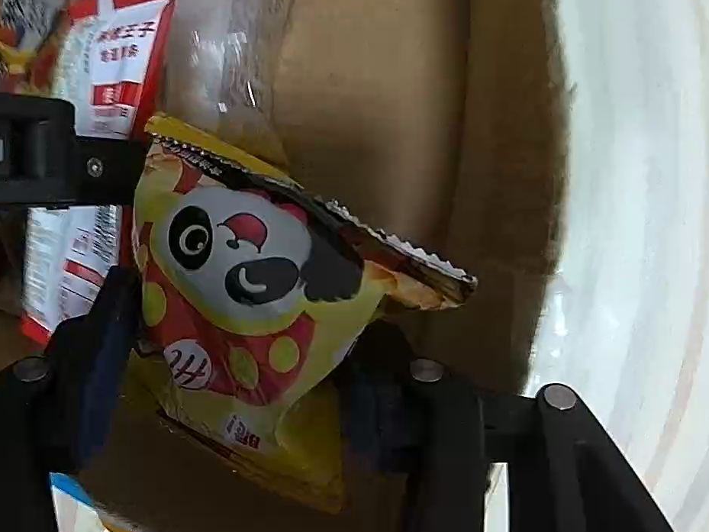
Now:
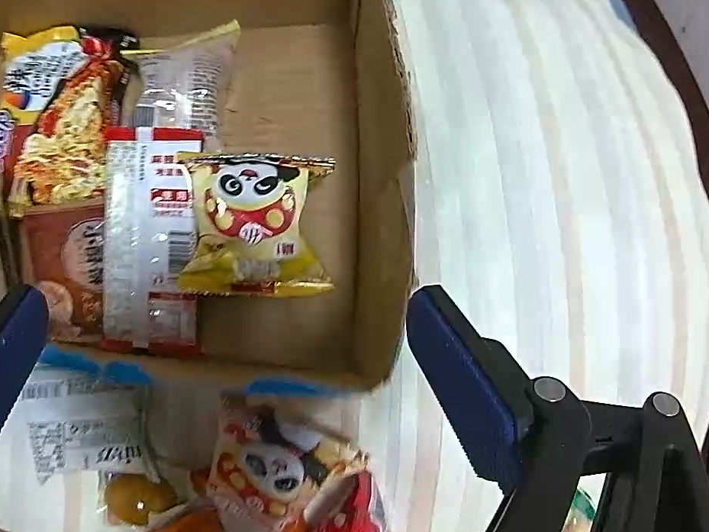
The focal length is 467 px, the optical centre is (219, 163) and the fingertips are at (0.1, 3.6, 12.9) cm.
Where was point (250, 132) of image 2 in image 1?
[310, 95]
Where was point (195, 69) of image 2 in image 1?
[233, 3]
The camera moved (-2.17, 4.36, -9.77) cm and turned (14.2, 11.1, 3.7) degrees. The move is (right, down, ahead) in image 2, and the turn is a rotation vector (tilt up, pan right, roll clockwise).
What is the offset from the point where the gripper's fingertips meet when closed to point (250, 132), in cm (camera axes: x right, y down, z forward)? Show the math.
Match in image 1: (310, 95)
Lens distortion: small
With the camera's turn undone = (310, 95) rotated by (-14.2, -11.1, -3.7) degrees = (217, 209)
Disparity in y = 209 − 132 = 77 px
Pixels from centre = 209 − 163 = 46 px
Depth = (focal length × move down − pixels from centre × move ahead) / disparity = (467 × 4.36 − 46 × (-9.77)) / 77 = (2036.12 − (-449.42)) / 77 = 2485.54 / 77 = 32.3 cm
Right of the camera = (x − centre x) × depth / focal length = (250 − 219) × 32.3 / 467 = 2.1 cm
Down from the camera = (y − centre y) × depth / focal length = (132 − 163) × 32.3 / 467 = -2.1 cm
From the fingertips = (right, down, depth) − fingertips = (2.1, -2.1, 32.3) − (0.1, 3.6, 12.9) = (2.0, -5.7, 19.4) cm
Between the fingers? no
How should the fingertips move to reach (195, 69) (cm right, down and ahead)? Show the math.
Match in image 1: (233, 3)
Lens distortion: small
With the camera's turn undone = (233, 3) rotated by (-14.2, -11.1, -3.7) degrees = (137, 126)
Disparity in x = 137 − 195 = -58 px
Pixels from centre = 137 − 219 = -82 px
Depth = (focal length × move right − pixels from centre × move ahead) / disparity = (467 × (-2.17) − (-82) × (-9.77)) / (-58) = (-1013.39 − 801.14) / (-58) = -1814.53 / (-58) = 31.3 cm
Right of the camera = (x − centre x) × depth / focal length = (195 − 219) × 31.3 / 467 = -1.6 cm
Down from the camera = (y − centre y) × depth / focal length = (69 − 163) × 31.3 / 467 = -6.3 cm
From the fingertips = (right, down, depth) − fingertips = (-1.6, -6.3, 31.3) − (0.1, 3.6, 12.9) = (-1.7, -9.9, 18.4) cm
Between the fingers? no
